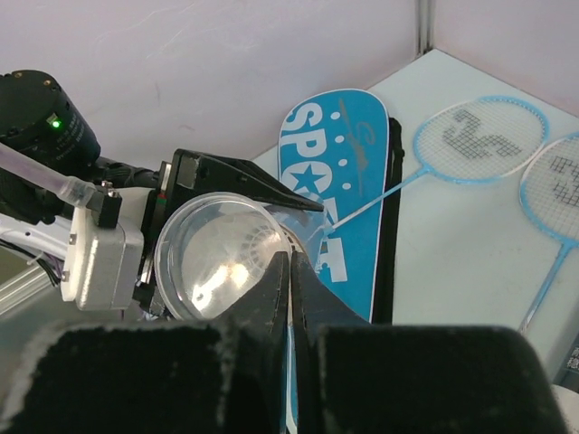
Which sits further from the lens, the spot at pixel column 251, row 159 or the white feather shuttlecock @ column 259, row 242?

the spot at pixel column 251, row 159

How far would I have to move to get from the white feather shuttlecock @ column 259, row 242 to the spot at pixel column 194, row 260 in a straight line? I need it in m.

0.032 m

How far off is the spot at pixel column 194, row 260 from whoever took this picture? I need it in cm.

16.4 cm

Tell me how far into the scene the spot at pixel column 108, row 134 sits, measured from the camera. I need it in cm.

68.2 cm

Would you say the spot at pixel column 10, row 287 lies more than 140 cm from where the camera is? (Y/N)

N

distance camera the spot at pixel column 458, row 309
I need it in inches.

19.9 in

